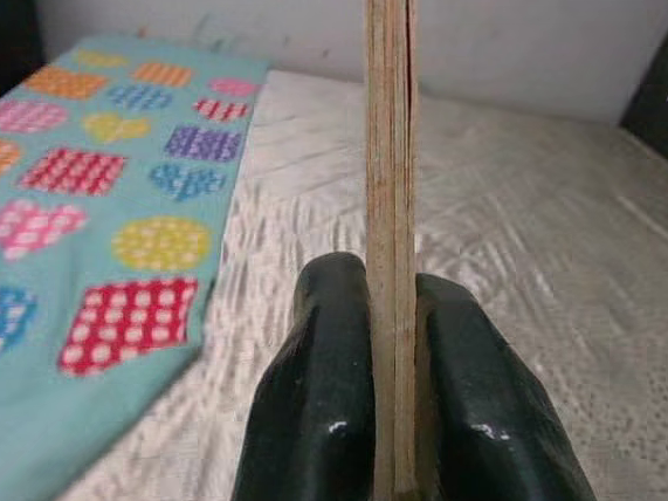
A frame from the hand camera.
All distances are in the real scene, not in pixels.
Q1. I'd like to know the distance between the point at (83, 255) and the point at (1, 313).
A1. The distance of the point at (83, 255) from the point at (1, 313) is about 4.8 inches.

Q2. Of the two, the point at (1, 313) and the point at (100, 97), which one is farther back?
A2. Comparing the point at (100, 97) and the point at (1, 313), the more distant object is the point at (100, 97).

Q3. From this vantage point, how far off is the point at (83, 255)?
A3. From the viewpoint of this photo, the point at (83, 255) is 25.3 inches away.

Q4. Is the point at (179, 121) at less than 100 inches from the camera? (Y/N)
A4. Y.

Q5. What's the camera's distance to the point at (122, 87)?
A5. The camera is separated from the point at (122, 87) by 43.0 inches.

Q6. Taking 67 inches as the threshold, is the point at (656, 211) beyond it from the camera? (Y/N)
A6. N.

Q7. Please report the distance between the lens and the point at (619, 296).
A7. In camera coordinates, the point at (619, 296) has a depth of 30.5 inches.

Q8. What is the Euclidean distance between the point at (122, 87) and the point at (619, 296)?
A8. Between the point at (122, 87) and the point at (619, 296), the distance is 43.3 inches.

